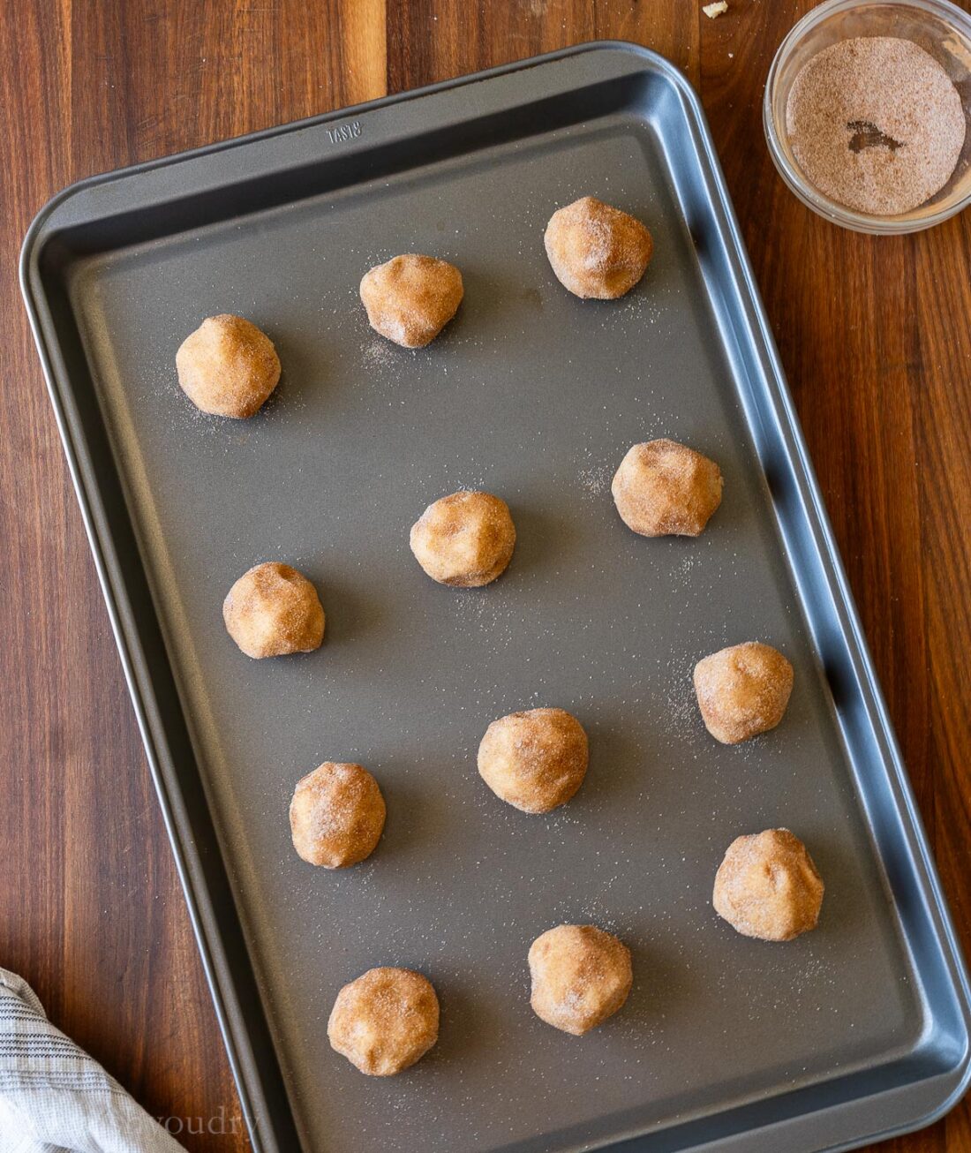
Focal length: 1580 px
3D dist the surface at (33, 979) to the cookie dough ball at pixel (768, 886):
12.2 in
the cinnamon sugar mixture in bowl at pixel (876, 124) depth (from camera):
26.6 in
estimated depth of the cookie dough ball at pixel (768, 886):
24.7 in
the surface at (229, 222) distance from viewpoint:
26.3 in
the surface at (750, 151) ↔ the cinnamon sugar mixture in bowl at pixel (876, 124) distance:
2.1 in
